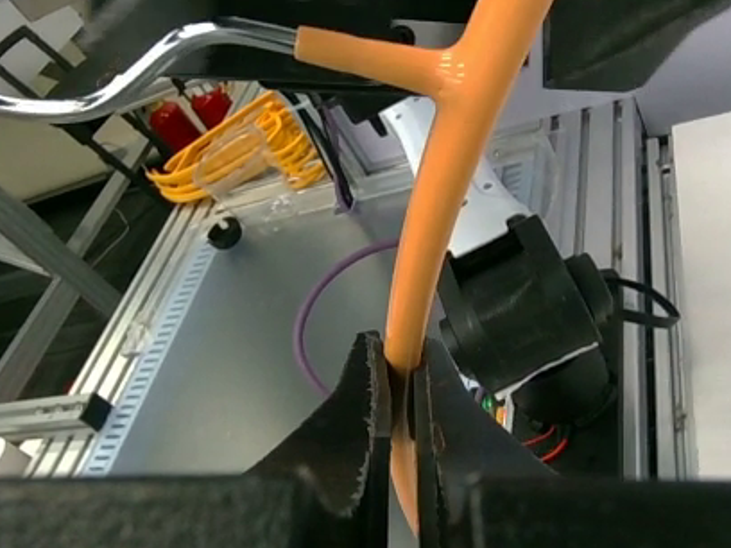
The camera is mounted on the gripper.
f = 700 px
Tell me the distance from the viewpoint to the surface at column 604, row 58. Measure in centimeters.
Its depth is about 11.8 cm.
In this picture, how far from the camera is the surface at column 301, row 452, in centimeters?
8.6 cm from the camera.
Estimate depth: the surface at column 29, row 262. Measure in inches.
Roughly 93.1 in from the viewpoint.
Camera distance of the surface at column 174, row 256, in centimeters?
That's 85.9 cm.
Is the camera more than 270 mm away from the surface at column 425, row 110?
Yep
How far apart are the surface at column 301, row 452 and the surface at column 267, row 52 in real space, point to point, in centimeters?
About 8.6 cm apart.
